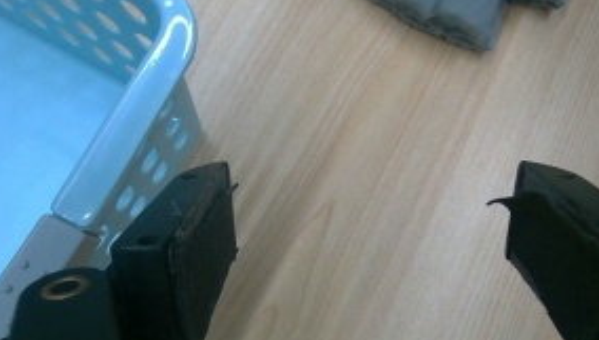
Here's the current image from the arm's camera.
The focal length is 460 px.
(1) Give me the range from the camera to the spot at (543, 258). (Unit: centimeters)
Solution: 8.8 centimetres, roughly.
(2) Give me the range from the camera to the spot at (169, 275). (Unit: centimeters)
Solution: 7.4 centimetres, roughly.
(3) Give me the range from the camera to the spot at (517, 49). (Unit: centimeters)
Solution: 22.2 centimetres, roughly.
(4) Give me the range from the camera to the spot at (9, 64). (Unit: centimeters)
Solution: 21.1 centimetres, roughly.
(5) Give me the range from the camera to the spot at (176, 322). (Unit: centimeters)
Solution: 7.6 centimetres, roughly.
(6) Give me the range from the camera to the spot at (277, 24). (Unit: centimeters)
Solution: 22.1 centimetres, roughly.
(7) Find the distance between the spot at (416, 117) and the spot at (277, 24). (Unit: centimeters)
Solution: Around 7.8 centimetres, point to point.
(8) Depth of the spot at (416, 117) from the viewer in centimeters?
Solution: I'd say 21.0 centimetres.
